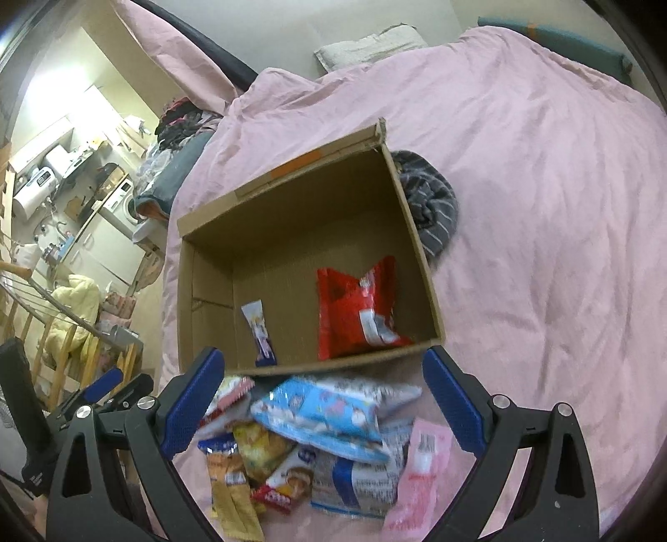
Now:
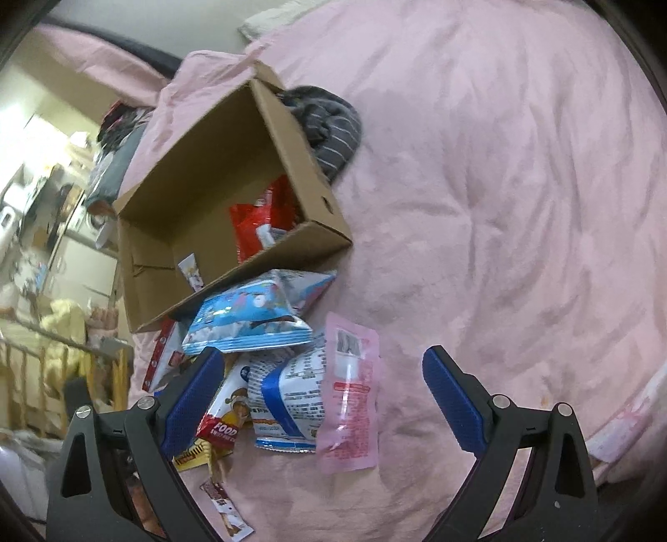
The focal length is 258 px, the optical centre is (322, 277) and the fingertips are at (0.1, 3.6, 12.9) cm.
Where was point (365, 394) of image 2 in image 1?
[431, 481]
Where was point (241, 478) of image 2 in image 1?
[287, 532]
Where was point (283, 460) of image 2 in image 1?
[338, 524]
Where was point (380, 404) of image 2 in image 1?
[441, 487]
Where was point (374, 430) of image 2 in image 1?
[432, 507]
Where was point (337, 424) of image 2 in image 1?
[404, 506]
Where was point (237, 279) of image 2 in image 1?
[332, 372]
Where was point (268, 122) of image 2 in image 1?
[403, 205]
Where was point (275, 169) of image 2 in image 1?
[372, 240]
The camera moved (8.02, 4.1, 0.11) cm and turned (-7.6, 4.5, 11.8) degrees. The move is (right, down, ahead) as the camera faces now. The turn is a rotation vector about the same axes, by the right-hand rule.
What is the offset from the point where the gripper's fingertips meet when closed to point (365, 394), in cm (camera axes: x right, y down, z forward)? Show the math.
Match in image 1: (431, 481)
Lens distortion: too large to triangulate
Depth ≈ 16.5 cm
Right of the camera ≈ 3.0 cm
Down from the camera ≈ 8.1 cm
From the fingertips = (right, down, depth) - fingertips = (3.0, 8.1, 16.5) - (0.1, 3.6, 12.9) = (2.9, 4.5, 3.6) cm
Between the fingers? no
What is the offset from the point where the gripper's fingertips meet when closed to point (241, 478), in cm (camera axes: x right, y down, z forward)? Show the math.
Match in image 1: (287, 532)
Lens distortion: too large to triangulate
Depth ≈ 19.3 cm
Right of the camera ≈ -8.3 cm
Down from the camera ≈ 20.4 cm
From the fingertips = (right, down, depth) - fingertips = (-8.3, 20.4, 19.3) - (0.1, 3.6, 12.9) = (-8.4, 16.8, 6.4) cm
Between the fingers? no
